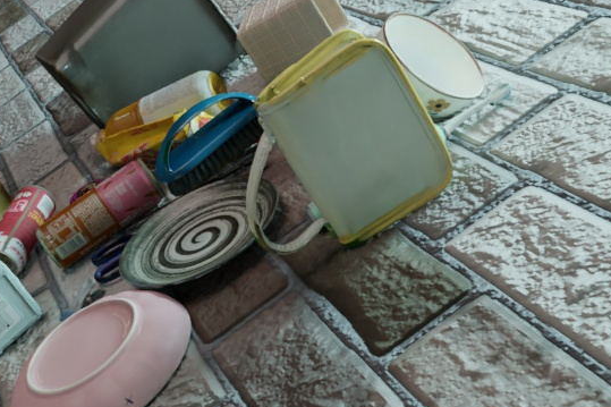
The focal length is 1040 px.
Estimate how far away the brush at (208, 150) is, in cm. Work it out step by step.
Edges: (154, 170), (258, 118)
Real size parallel to the image plane ≈ 12.7 cm
Size in the image = sqrt((258 - 154)^2 + (170 - 118)^2) = 116 px
Distance = focal length * real size / size in the image = 1040 * 12.7 / 116 = 113.9 cm
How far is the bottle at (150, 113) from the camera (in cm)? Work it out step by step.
Edges: (96, 149), (226, 86)
Real size parallel to the image plane ≈ 18.2 cm
Size in the image = sqrt((226 - 96)^2 + (149 - 86)^2) = 144 px
Distance = focal length * real size / size in the image = 1040 * 18.2 / 144 = 131.4 cm
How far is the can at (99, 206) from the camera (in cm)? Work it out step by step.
Edges: (46, 251), (153, 176)
Real size parallel to the image plane ≈ 14.9 cm
Size in the image = sqrt((153 - 46)^2 + (251 - 176)^2) = 131 px
Distance = focal length * real size / size in the image = 1040 * 14.9 / 131 = 118.3 cm
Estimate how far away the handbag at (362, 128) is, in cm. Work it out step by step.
Edges: (349, 30), (349, 245)
Real size parallel to the image plane ≈ 18.4 cm
Size in the image = 245 - 30 = 215 px
Distance = focal length * real size / size in the image = 1040 * 18.4 / 215 = 89.0 cm
